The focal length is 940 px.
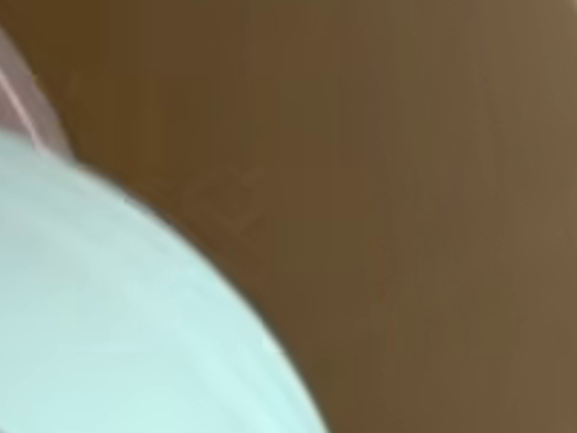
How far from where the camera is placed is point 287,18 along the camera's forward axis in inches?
25.46

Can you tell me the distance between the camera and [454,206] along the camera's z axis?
0.667m

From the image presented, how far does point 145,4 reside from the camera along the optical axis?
65.0 cm

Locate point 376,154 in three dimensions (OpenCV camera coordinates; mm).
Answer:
(63, -42, 662)

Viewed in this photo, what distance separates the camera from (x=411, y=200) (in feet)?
2.191

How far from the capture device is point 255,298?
0.689 m

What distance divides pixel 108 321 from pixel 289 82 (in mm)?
590

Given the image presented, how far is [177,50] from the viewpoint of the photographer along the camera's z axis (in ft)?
2.151

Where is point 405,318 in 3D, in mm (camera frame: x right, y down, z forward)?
(87, 76, 686)

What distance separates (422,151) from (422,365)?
0.524 ft

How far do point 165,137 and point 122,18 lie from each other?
82 millimetres

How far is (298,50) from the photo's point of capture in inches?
25.62

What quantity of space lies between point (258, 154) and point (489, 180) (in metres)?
0.163

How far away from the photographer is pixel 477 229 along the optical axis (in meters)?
0.670

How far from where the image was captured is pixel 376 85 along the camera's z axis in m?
0.652

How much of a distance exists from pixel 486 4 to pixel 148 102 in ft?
0.780

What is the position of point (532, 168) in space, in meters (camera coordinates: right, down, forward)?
(0.172, -0.033, 0.658)
